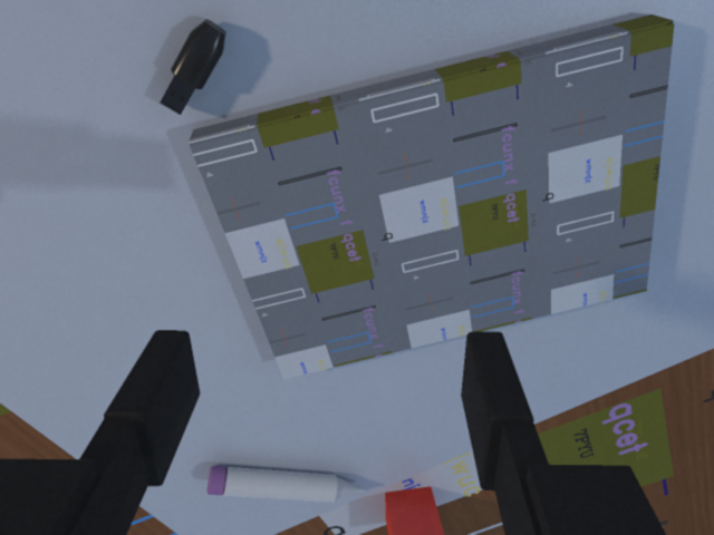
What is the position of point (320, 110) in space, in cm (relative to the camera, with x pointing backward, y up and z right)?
(-20.0, 5.7, -1.3)

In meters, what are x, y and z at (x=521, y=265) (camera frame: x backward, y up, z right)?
(-0.248, 0.001, 0.074)

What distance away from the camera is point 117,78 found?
199 mm

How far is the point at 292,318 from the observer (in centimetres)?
24.8

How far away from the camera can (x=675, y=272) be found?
0.280 m

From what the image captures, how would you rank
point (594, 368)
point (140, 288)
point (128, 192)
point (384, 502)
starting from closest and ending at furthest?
point (128, 192)
point (140, 288)
point (594, 368)
point (384, 502)

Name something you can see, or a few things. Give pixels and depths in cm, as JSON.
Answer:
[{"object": "marker", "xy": [278, 485], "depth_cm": 31.3}, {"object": "book", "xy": [446, 195], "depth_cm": 22.4}, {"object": "plug", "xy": [194, 64], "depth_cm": 18.7}, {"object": "block", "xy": [412, 513], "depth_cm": 33.8}]

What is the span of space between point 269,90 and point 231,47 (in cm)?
2.0

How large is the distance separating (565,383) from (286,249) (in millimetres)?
186

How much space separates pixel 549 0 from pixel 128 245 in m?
0.192

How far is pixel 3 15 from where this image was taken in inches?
7.23

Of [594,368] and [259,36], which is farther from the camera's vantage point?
[594,368]

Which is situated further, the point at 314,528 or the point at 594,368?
the point at 314,528

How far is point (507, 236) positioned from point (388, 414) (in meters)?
0.129

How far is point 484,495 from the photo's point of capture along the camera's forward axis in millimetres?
366

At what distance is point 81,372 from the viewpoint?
269 mm

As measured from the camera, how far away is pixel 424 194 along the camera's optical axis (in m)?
0.222

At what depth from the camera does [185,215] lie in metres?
0.231
